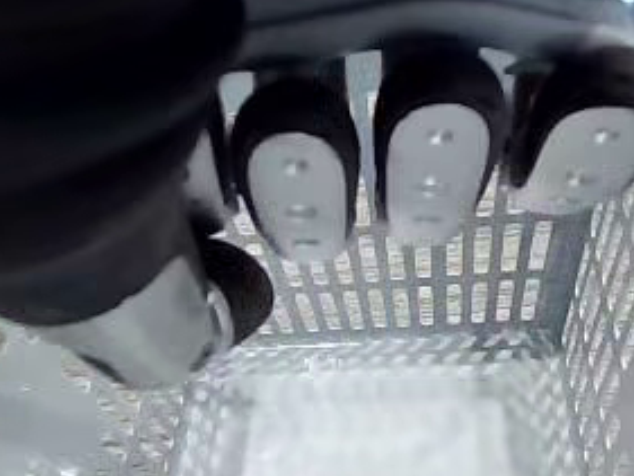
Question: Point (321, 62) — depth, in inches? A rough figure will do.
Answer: 3

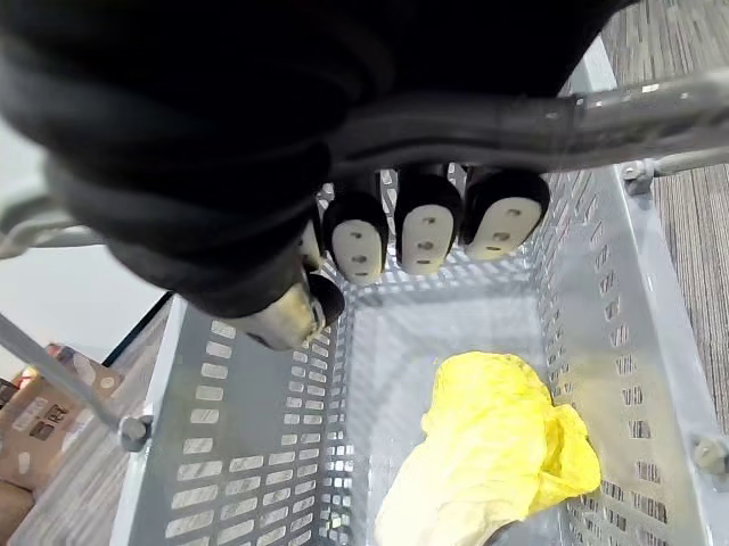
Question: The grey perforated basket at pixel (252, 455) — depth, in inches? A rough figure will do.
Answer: 9

